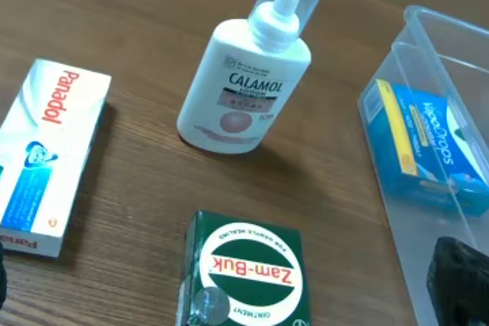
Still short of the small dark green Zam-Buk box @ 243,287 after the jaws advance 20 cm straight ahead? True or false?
false
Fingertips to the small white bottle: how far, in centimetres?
Distance from the claw tips to the small white bottle is estimated at 17 cm.
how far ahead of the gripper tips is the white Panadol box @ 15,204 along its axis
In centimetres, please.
The axial distance from the jaws to the white Panadol box @ 15,204 is 10 cm.
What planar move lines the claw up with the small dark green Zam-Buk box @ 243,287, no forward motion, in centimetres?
You point straight at the small dark green Zam-Buk box @ 243,287 after moving 1 cm to the right and 11 cm down.
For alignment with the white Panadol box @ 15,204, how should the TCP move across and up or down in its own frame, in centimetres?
The in-plane displacement from the gripper axis to the white Panadol box @ 15,204 amounts to 10 cm to the left and 7 cm down.
